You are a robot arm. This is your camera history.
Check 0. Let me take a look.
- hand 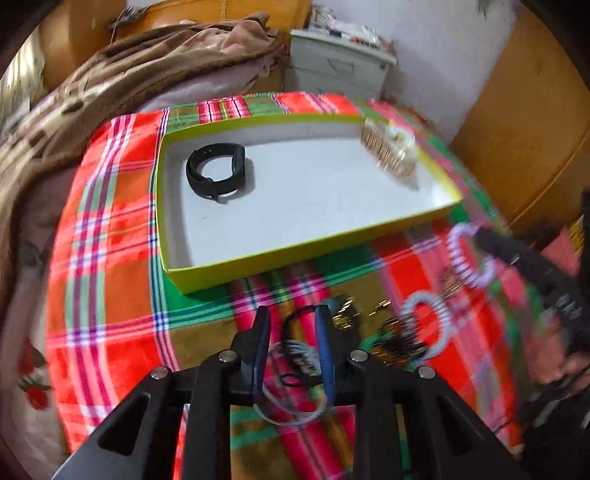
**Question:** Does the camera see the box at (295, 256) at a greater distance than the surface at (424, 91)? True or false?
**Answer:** False

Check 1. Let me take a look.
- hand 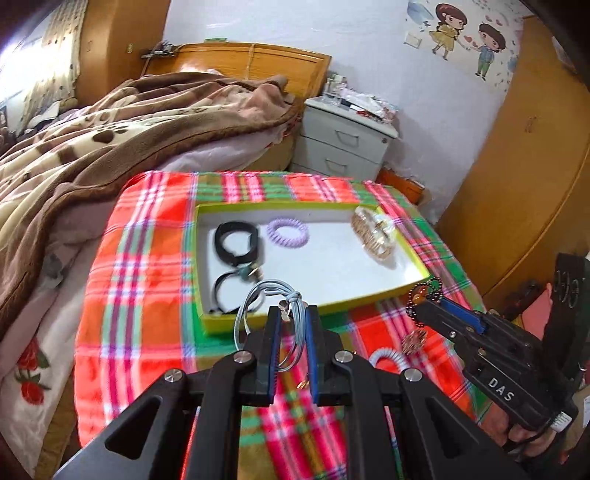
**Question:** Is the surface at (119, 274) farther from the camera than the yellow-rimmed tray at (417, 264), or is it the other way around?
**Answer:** The yellow-rimmed tray at (417, 264)

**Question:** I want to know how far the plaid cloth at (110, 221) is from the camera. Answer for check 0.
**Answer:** 5.9 inches

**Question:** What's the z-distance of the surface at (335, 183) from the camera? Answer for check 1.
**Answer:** 16.8 inches

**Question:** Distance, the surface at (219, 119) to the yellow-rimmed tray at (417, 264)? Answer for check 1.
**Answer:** 24.2 inches

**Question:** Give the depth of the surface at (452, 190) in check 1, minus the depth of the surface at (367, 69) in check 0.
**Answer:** 22.8 inches

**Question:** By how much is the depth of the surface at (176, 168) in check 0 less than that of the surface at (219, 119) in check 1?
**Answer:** 14.2 inches

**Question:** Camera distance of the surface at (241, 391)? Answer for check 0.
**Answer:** 2.5 inches

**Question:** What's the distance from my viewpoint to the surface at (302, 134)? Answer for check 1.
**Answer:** 34.7 inches

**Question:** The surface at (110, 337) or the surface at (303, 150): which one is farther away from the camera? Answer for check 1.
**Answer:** The surface at (303, 150)

